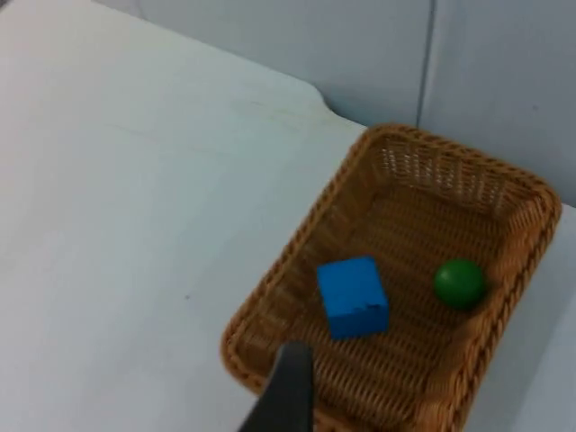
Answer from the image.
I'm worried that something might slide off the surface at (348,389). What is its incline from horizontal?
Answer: 1 degree
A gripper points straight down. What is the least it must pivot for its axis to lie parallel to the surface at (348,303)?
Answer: 89 degrees
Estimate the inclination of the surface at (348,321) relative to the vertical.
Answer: 2 degrees
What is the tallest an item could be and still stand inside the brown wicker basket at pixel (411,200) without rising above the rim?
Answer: 53mm
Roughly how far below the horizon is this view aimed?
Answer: 58 degrees
